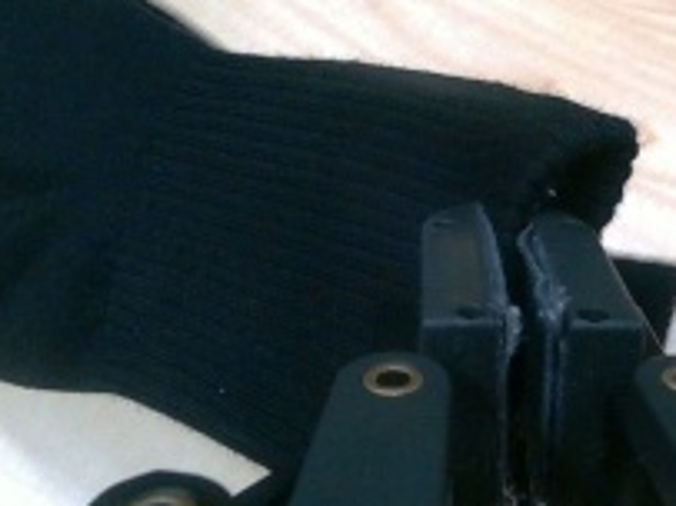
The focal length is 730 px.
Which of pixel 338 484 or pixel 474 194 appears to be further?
pixel 474 194

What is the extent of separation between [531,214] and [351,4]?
0.227 m

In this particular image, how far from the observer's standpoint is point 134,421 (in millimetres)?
222

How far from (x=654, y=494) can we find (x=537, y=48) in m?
0.231

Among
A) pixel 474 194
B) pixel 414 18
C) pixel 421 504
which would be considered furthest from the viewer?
pixel 414 18

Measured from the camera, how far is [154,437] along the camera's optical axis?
21.8 centimetres

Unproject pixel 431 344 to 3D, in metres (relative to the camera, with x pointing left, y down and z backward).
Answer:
(-0.010, 0.010, -0.075)

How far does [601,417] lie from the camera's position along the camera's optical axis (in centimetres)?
7.4

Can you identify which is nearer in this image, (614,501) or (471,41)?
(614,501)

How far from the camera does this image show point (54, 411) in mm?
229

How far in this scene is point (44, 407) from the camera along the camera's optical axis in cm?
23.1

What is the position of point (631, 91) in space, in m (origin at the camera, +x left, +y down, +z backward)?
(-0.106, -0.059, -0.250)

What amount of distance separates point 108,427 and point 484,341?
0.574ft

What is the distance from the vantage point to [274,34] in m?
0.296

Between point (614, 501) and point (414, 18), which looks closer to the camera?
point (614, 501)

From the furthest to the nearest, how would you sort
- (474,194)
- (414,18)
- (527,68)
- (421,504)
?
(414,18) → (527,68) → (474,194) → (421,504)

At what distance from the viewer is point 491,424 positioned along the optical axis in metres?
0.078

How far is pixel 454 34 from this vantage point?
0.279 m

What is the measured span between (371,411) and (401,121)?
2.08 inches

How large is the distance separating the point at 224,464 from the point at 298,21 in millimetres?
178

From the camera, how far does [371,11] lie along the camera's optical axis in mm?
293

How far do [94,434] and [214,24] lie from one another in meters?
0.170

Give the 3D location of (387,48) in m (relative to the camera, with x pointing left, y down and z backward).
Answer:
(-0.020, -0.080, -0.281)
